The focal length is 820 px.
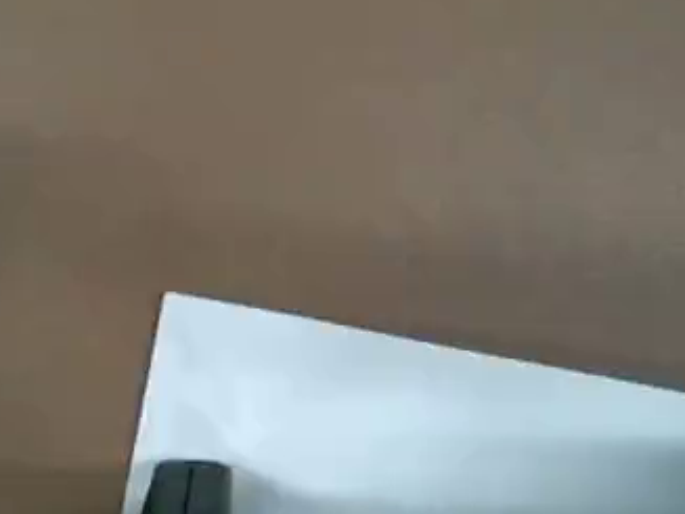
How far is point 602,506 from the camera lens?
170mm

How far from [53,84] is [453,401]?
9.7cm

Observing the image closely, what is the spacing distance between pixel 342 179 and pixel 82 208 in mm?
49

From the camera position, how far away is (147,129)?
14.8 centimetres

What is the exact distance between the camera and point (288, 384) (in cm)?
15.6

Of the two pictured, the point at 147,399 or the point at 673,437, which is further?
the point at 673,437

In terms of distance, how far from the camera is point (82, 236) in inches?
5.80

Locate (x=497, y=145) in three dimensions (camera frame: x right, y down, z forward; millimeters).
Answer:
(29, -21, 161)

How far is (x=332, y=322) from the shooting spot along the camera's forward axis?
157mm

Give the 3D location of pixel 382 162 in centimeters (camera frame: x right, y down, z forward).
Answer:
(0.7, -1.8, 15.7)

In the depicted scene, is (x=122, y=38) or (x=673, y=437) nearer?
(x=122, y=38)

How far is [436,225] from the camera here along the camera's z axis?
0.160 meters

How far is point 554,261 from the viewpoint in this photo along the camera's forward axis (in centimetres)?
16.5

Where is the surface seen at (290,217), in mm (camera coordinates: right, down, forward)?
(-10, -8, 155)

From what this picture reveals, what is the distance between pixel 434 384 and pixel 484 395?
0.034 ft

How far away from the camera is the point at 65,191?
14.6 cm

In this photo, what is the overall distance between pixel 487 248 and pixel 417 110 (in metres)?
0.030

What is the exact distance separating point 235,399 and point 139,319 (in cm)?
2.4

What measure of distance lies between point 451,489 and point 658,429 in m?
0.044

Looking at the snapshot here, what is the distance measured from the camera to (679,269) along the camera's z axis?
0.170 meters
